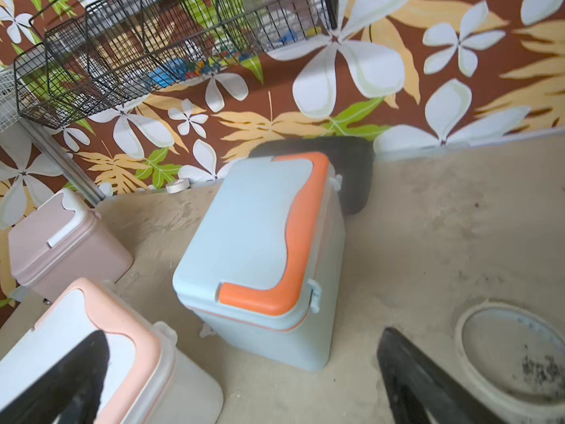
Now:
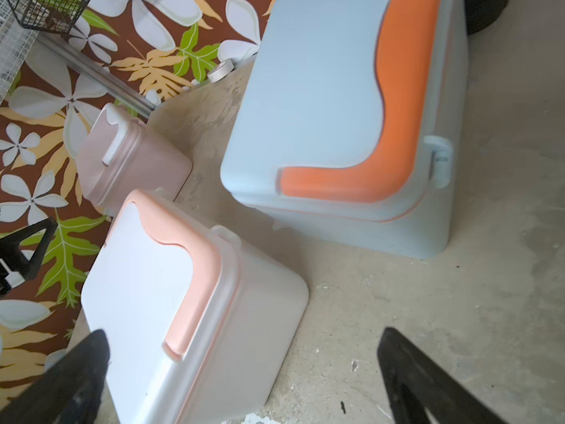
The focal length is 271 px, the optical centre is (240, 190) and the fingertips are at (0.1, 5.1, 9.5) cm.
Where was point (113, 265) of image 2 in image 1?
[42, 349]
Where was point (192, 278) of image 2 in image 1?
[132, 366]
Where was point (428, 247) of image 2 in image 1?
[315, 361]
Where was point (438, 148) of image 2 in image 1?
[314, 287]
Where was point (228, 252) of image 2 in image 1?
[167, 347]
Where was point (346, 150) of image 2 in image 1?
[262, 278]
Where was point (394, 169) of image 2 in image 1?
[289, 296]
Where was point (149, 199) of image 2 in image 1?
[98, 288]
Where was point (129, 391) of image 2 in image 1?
out of view
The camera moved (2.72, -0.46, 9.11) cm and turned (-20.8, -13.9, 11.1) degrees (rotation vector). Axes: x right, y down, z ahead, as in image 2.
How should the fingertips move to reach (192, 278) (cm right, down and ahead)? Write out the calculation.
Same point in image 1: (132, 366)
Lens distortion: small, but non-square pixels can throw off triangulation
Depth ≈ 21.4 cm
Right of the camera ≈ -3.8 cm
Down from the camera ≈ 6.5 cm
From the fingertips = (right, down, depth) - fingertips = (-3.8, 6.5, 21.4) - (0.1, 5.1, 9.5) = (-3.9, 1.4, 11.9) cm
Between the fingers? no
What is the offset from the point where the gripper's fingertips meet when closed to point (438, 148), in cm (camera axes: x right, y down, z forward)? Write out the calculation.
Same point in image 1: (314, 287)
Lens distortion: small
Without the rotation = (314, 287) rotated by (20.8, 13.9, -11.1) degrees = (394, 166)
Parallax in x = 394 - 438 = -44 px
Pixels from centre = 394 - 240 = 154 px
Depth = (focal length × move right - pixels from centre × move ahead) / parallax = (271 × 2.72 - 154 × 9.11) / (-44) = (737.12 - 1402.94) / (-44) = -665.82 / (-44) = 15.1 cm
Right of the camera ≈ 11.0 cm
Down from the camera ≈ -2.1 cm
From the fingertips = (right, down, depth) - fingertips = (11.0, -2.1, 15.1) - (0.1, 5.1, 9.5) = (10.9, -7.2, 5.6) cm
Between the fingers? no
